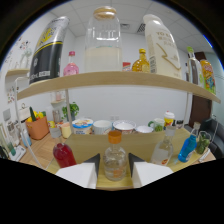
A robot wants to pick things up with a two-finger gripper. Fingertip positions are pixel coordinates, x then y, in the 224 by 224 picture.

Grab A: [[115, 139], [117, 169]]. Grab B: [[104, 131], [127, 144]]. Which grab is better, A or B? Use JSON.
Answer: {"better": "A", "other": "slips"}

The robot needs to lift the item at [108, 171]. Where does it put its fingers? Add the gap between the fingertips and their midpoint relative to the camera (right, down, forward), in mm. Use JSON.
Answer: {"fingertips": [[98, 153], [131, 153]], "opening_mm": 47, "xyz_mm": [4, 59, 115]}

